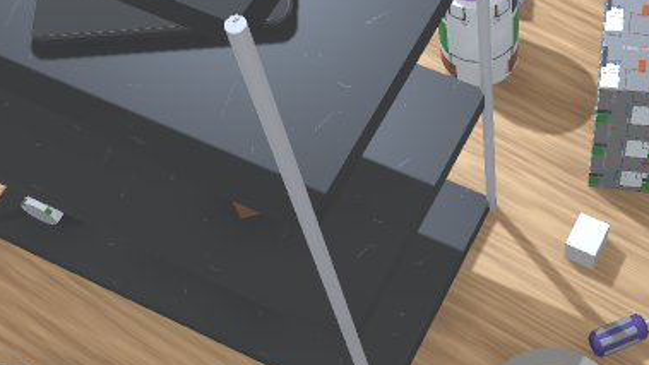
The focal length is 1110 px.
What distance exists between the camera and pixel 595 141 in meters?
0.873

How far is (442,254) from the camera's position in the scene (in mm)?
916

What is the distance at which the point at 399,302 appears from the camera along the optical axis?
90.3 centimetres

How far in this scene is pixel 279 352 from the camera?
2.951 feet

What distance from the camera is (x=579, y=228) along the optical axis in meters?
0.897

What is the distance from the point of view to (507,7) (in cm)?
91.0
